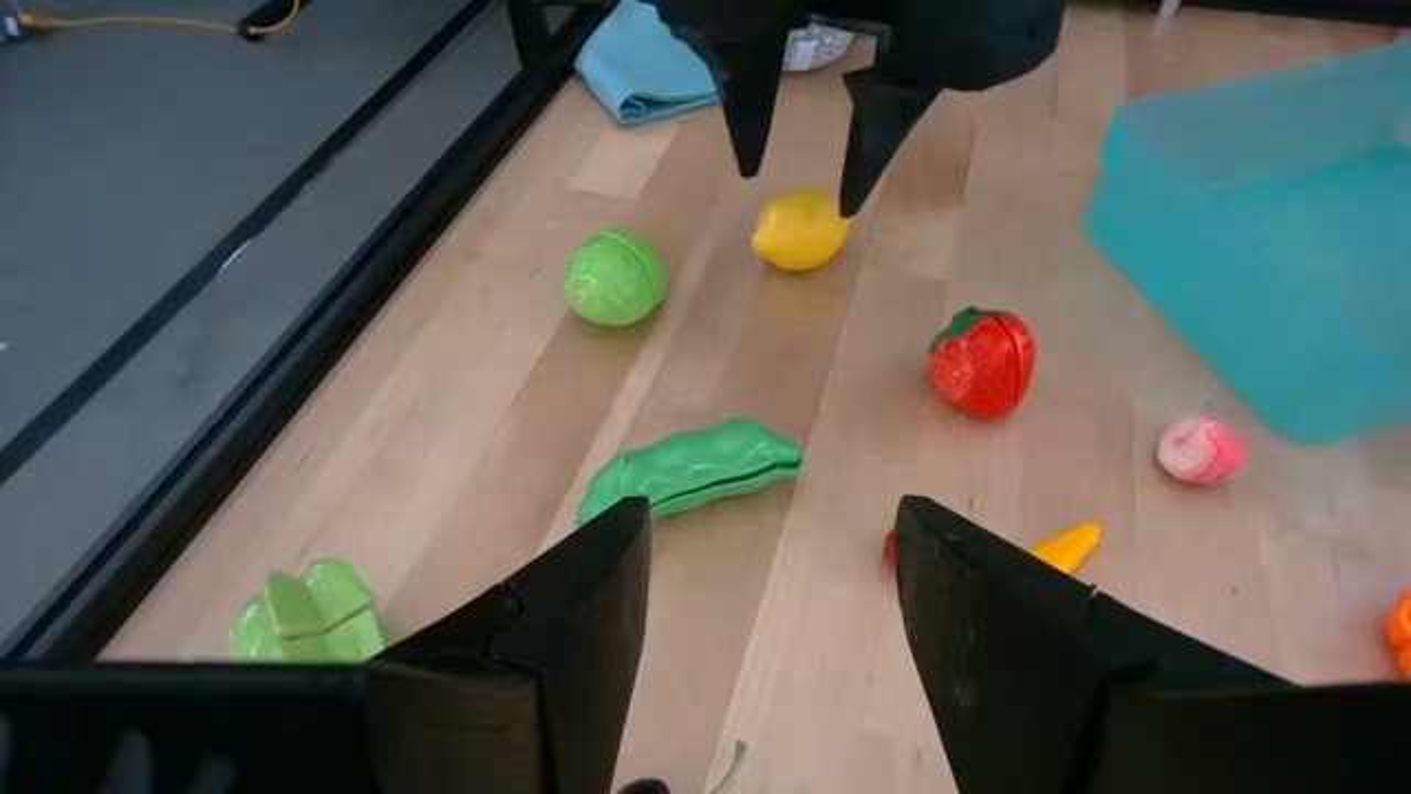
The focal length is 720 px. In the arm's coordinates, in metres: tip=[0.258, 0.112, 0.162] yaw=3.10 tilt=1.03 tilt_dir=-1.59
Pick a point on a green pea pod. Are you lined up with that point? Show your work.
Green pea pod: pixel (708, 464)
Spot straight below the gripper: (761, 777)
Offset right in the picture ≈ -0.017 m
Offset up in the picture ≈ 0.109 m
Picture right, in the arm's axes = (cos(yaw), sin(yaw)) = (cos(3.10), sin(3.10)) = (-0.999, 0.042)
Picture up, in the arm's axes = (-sin(yaw), cos(yaw)) = (-0.042, -0.999)
Move = offset right * picture right + offset up * picture up = -0.017 * (-0.999, 0.042) + 0.109 * (-0.042, -0.999) = (0.012, -0.110) m
Target = tip + move = (0.258, 0.112) + (0.012, -0.110) = (0.270, 0.002) m
Length of the move = sqrt(0.012^2 + (-0.110)^2) = 0.111 m
Lined up (within 0.02 m)? 0.111 >= 0.02, so no
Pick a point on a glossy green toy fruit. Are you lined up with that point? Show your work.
Glossy green toy fruit: pixel (614, 276)
Spot straight below the gripper: (761, 777)
Offset right in the picture ≈ -0.063 m
Offset up in the picture ≈ 0.212 m
Picture right, in the arm's axes = (cos(yaw), sin(yaw)) = (cos(3.10), sin(3.10)) = (-0.999, 0.042)
Picture up, in the arm's axes = (-sin(yaw), cos(yaw)) = (-0.042, -0.999)
Move = offset right * picture right + offset up * picture up = -0.063 * (-0.999, 0.042) + 0.212 * (-0.042, -0.999) = (0.054, -0.214) m
Target = tip + move = (0.258, 0.112) + (0.054, -0.214) = (0.312, -0.102) m
Length of the move = sqrt(0.054^2 + (-0.214)^2) = 0.221 m
Lined up (within 0.02 m)? 0.221 >= 0.02, so no
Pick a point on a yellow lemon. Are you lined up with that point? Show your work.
Yellow lemon: pixel (801, 230)
Spot straight below the gripper: (761, 777)
Offset right in the picture ≈ 0.031 m
Offset up in the picture ≈ 0.244 m
Picture right, in the arm's axes = (cos(yaw), sin(yaw)) = (cos(3.10), sin(3.10)) = (-0.999, 0.042)
Picture up, in the arm's axes = (-sin(yaw), cos(yaw)) = (-0.042, -0.999)
Move = offset right * picture right + offset up * picture up = 0.031 * (-0.999, 0.042) + 0.244 * (-0.042, -0.999) = (-0.041, -0.242) m
Target = tip + move = (0.258, 0.112) + (-0.041, -0.242) = (0.217, -0.130) m
Length of the move = sqrt((-0.041)^2 + (-0.242)^2) = 0.245 m
Lined up (within 0.02 m)? 0.245 >= 0.02, so no
